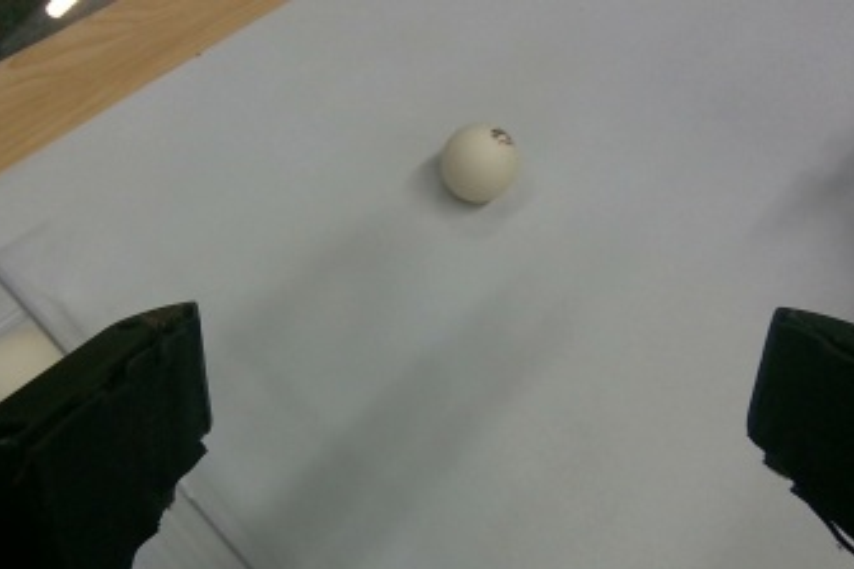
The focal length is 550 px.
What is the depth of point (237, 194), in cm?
29.3
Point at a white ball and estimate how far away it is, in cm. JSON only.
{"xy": [481, 161], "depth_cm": 27.1}
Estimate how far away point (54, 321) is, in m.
0.258
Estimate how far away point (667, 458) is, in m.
0.254
